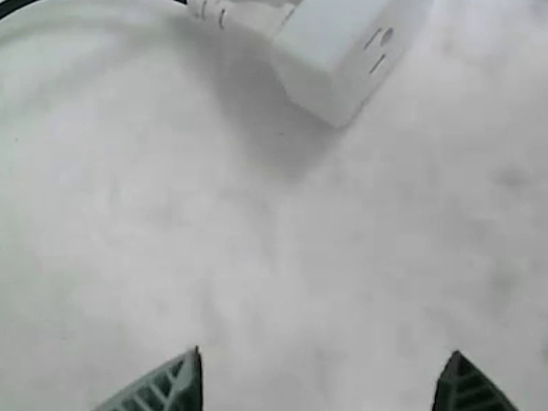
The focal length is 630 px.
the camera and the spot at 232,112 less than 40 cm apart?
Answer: Yep.
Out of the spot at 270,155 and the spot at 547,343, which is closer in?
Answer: The spot at 547,343.
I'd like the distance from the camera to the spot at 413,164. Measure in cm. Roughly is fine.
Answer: About 16 cm.
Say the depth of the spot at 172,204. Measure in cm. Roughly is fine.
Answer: About 17 cm.
